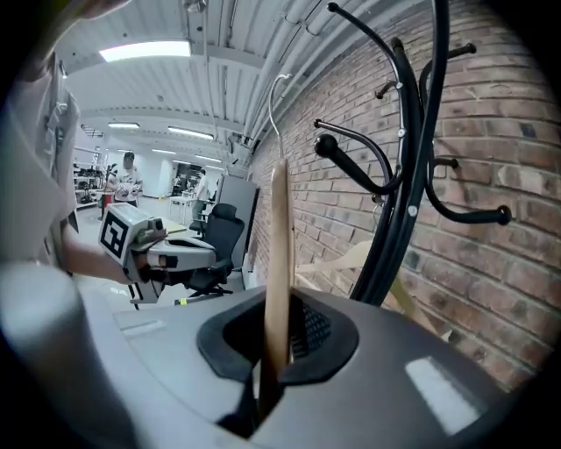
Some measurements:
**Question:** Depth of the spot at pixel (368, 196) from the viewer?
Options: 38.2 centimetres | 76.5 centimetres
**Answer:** 38.2 centimetres

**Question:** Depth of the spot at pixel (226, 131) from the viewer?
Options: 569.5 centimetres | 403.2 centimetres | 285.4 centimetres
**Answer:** 285.4 centimetres

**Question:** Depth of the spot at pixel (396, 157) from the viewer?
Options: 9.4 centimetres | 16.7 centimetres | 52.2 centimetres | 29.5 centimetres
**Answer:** 29.5 centimetres

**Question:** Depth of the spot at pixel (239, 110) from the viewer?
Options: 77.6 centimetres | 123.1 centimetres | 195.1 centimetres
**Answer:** 195.1 centimetres

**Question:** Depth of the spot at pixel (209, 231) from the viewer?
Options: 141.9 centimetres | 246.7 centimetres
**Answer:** 141.9 centimetres

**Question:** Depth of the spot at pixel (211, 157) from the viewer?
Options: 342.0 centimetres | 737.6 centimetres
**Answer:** 342.0 centimetres

